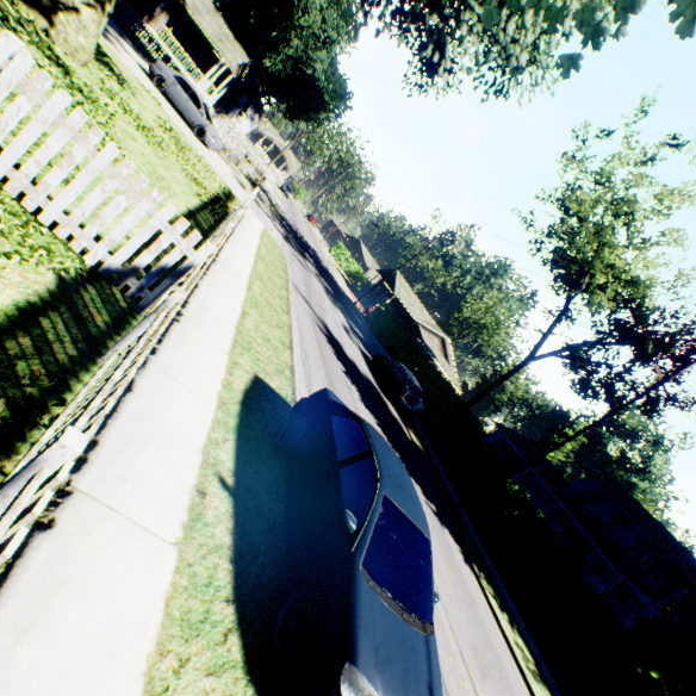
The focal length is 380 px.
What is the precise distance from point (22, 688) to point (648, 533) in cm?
3813

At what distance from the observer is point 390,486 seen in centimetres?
488

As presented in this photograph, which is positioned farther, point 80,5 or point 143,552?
point 80,5

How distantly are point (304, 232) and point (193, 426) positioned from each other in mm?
45489

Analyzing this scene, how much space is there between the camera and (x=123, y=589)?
283cm

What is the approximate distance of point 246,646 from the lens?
342 centimetres

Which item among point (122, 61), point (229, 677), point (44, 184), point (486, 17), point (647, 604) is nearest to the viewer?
point (229, 677)

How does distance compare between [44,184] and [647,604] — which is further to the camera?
[647,604]

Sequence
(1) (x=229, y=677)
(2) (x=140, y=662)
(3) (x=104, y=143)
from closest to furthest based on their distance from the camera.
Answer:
(2) (x=140, y=662) → (1) (x=229, y=677) → (3) (x=104, y=143)

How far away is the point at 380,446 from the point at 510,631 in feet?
32.5

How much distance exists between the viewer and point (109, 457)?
3.47 metres

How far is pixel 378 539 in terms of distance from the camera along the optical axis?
4255 mm

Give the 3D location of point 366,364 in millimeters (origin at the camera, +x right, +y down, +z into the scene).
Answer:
(996, 926, 21584)

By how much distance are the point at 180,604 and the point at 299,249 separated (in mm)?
28859

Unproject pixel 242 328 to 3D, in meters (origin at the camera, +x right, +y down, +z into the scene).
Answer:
(-2.38, -0.43, 8.47)

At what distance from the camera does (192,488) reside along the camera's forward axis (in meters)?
4.11

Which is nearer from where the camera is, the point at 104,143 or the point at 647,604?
the point at 104,143

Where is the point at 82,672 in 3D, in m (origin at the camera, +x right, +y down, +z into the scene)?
(-1.68, 2.05, 2.31)

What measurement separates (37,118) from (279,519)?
5.75 m

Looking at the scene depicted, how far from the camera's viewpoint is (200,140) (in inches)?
849

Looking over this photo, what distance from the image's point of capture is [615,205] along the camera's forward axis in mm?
21659

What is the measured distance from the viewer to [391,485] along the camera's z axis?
4923mm

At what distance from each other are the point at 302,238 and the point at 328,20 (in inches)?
886
